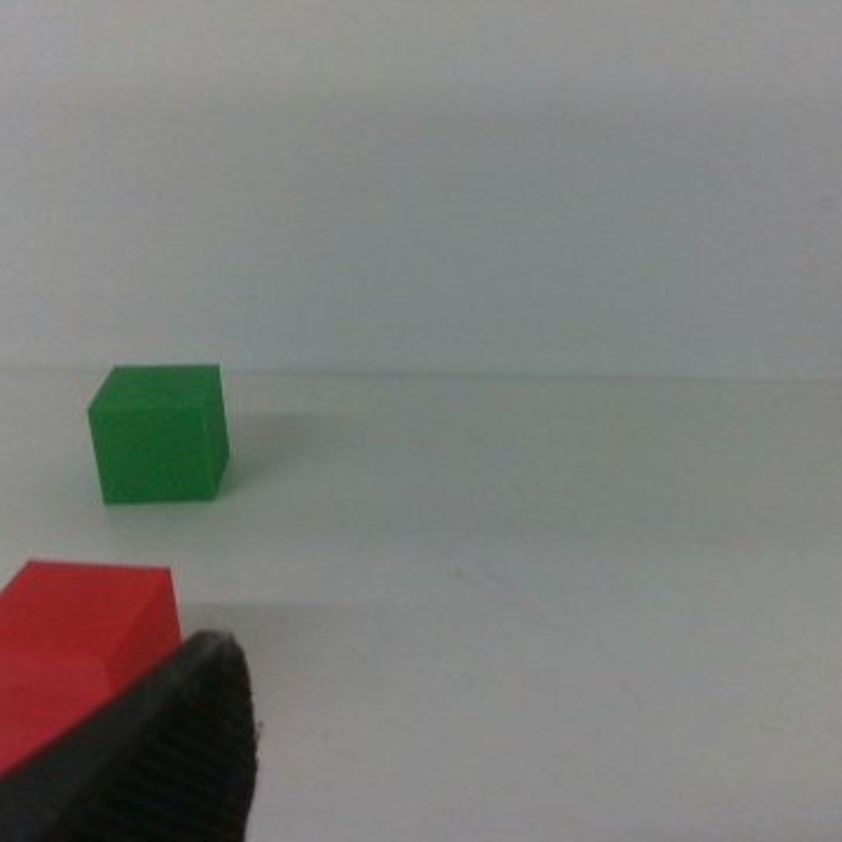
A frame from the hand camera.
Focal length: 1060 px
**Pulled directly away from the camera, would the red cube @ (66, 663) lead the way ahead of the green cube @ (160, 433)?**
no

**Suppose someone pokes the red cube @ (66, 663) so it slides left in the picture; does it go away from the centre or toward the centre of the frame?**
away from the centre

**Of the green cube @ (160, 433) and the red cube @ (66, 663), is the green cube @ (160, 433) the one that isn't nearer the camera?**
yes

